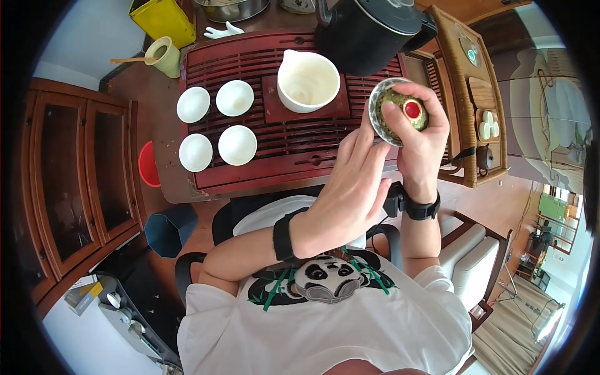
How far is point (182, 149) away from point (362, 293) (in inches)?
12.40

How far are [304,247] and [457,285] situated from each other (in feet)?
4.312

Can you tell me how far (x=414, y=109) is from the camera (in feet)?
0.552

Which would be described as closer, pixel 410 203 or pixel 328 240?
pixel 328 240

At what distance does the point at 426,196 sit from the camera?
21.1 cm

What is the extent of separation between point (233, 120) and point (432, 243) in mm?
393

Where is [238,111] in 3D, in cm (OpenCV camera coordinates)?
(-9.6, -11.1, 24.9)

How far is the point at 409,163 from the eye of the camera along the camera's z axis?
194mm

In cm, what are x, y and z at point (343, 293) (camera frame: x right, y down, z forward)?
(5.1, 13.9, 22.3)

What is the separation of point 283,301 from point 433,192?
0.243 meters

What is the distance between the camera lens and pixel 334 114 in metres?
0.300

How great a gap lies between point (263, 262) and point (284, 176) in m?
0.137

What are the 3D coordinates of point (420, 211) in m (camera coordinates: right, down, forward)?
(0.162, 0.032, 0.235)

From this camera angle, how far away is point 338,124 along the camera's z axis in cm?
30.7

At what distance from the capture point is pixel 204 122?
0.871 ft

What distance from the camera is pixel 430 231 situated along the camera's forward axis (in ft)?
0.854

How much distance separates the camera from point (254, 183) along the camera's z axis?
309 mm

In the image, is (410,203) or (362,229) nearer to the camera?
(362,229)

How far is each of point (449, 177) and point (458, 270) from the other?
0.770 meters

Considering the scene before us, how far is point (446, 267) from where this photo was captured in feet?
2.837
